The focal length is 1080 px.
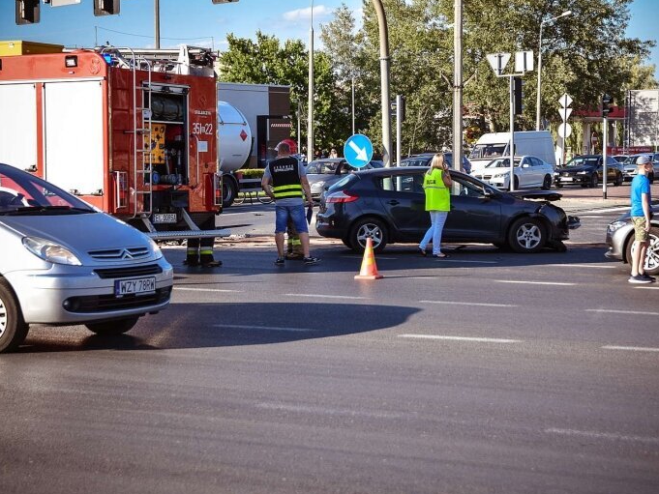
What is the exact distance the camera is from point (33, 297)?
29.1ft

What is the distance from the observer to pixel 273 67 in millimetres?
77719

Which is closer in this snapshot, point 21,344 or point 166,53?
point 21,344

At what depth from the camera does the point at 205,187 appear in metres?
16.5

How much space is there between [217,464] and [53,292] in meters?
3.64

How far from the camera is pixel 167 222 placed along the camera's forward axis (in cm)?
1607

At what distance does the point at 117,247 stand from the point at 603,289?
6.92 meters

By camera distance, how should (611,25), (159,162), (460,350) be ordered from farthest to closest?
1. (611,25)
2. (159,162)
3. (460,350)

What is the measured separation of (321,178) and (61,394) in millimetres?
29096

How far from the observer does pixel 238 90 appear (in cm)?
4273

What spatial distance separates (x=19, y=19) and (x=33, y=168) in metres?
11.1

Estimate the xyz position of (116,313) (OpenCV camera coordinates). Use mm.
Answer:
(-1811, 568, 9215)

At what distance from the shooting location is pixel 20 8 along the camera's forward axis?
2493 cm

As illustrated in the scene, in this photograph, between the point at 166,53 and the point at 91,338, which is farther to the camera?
the point at 166,53

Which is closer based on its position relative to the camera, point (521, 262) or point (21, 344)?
point (21, 344)

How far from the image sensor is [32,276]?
8897mm

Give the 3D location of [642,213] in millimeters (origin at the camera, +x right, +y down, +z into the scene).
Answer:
(4126, -447, 14197)

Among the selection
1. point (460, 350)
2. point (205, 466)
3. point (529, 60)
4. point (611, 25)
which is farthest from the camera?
point (611, 25)

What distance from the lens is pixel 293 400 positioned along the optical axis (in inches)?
285

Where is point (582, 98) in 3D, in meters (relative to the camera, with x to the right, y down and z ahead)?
(16.78, -9.90, 71.52)

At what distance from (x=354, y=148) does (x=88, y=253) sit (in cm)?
1375

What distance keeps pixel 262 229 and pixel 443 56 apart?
55.0 metres

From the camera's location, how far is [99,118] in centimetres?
1471
